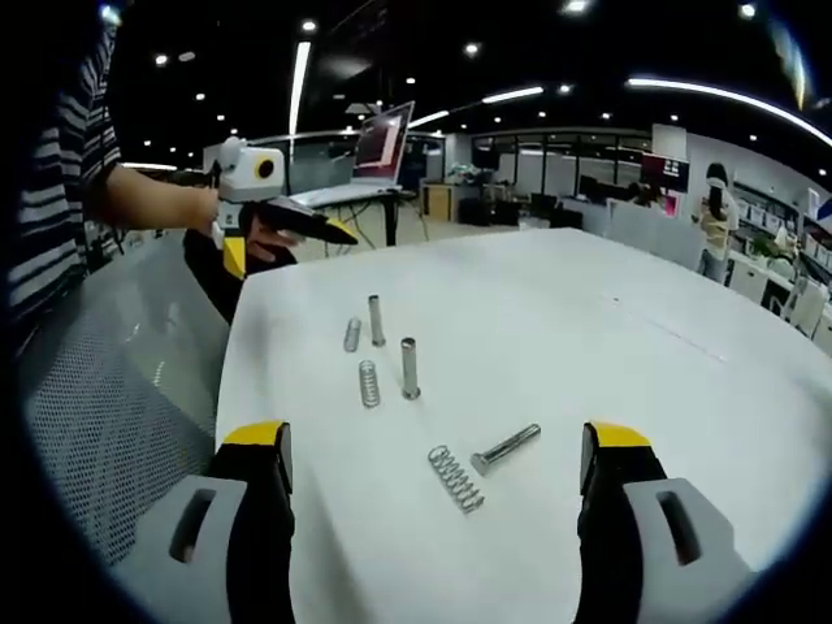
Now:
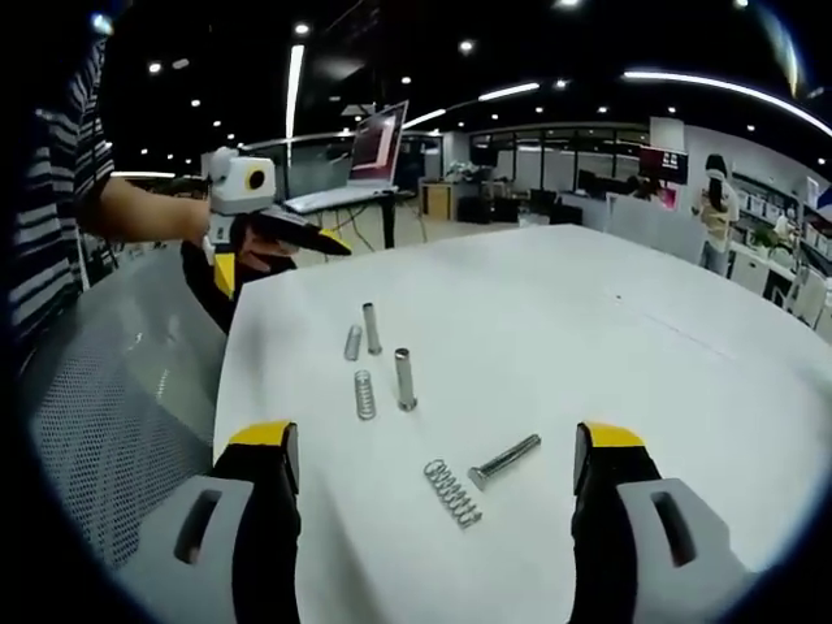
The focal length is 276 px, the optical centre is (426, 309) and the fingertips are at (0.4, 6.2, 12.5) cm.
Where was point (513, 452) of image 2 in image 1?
[515, 440]
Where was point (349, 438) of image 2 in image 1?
[353, 425]
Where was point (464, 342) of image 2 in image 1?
[466, 336]
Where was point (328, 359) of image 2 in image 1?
[331, 350]
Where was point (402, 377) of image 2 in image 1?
[407, 367]
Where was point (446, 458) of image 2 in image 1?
[449, 444]
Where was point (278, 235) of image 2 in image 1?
[286, 225]
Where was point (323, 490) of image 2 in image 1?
[314, 488]
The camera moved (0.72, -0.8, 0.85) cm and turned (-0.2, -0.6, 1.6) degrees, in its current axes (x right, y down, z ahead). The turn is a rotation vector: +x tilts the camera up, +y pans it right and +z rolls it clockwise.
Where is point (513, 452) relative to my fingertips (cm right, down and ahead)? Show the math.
Same point in image 1: (515, 440)
Lens distortion: too large to triangulate
Estimated depth ≈ 17.3 cm
Right of the camera ≈ 6.3 cm
Down from the camera ≈ 10.4 cm
Offset = (right, down, depth) - fingertips = (6.3, 10.4, 17.3) - (0.4, 6.2, 12.5) = (5.9, 4.2, 4.8) cm
Between the fingers? no
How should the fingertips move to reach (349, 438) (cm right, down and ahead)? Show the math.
Same point in image 1: (353, 425)
Lens distortion: too large to triangulate
Estimated depth ≈ 19.7 cm
Right of the camera ≈ -6.2 cm
Down from the camera ≈ 10.4 cm
Offset = (right, down, depth) - fingertips = (-6.2, 10.4, 19.7) - (0.4, 6.2, 12.5) = (-6.6, 4.2, 7.2) cm
Between the fingers? no
